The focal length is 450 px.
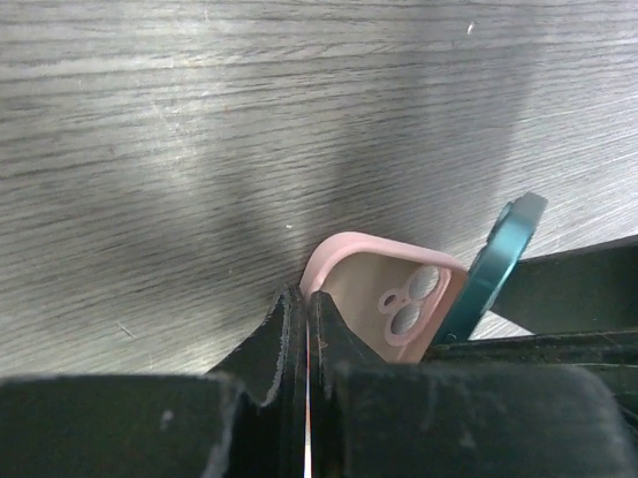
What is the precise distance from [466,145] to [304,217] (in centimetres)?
7.7

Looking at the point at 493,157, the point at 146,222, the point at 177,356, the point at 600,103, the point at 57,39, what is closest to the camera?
the point at 57,39

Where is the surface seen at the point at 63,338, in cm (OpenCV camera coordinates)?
(-6.5, 2.5, 11.3)

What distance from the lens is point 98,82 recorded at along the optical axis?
0.10m

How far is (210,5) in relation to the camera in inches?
4.03

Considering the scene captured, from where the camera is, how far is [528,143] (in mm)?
203

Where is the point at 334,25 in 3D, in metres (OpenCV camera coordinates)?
(0.004, -0.058, 0.123)

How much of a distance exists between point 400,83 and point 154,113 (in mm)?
79

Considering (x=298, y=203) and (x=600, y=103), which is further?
(x=600, y=103)

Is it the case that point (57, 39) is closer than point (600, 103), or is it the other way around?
point (57, 39)

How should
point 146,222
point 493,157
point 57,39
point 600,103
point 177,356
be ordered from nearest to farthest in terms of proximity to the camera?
point 57,39 < point 146,222 < point 177,356 < point 493,157 < point 600,103

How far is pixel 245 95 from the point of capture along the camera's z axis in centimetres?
11.6

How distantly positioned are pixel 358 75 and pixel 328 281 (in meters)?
0.07

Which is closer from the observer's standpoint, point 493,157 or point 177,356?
point 177,356

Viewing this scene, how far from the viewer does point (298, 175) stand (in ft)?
0.45

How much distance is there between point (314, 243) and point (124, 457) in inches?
4.82

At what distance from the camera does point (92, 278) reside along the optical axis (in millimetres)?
111

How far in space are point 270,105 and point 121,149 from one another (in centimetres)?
4.0

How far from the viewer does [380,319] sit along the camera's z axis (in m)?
0.18

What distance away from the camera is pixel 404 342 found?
197 mm

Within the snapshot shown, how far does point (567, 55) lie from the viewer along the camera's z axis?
19.4cm

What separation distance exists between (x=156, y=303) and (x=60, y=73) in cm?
6.2

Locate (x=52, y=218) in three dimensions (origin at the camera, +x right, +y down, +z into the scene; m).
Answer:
(-0.060, -0.005, 0.100)
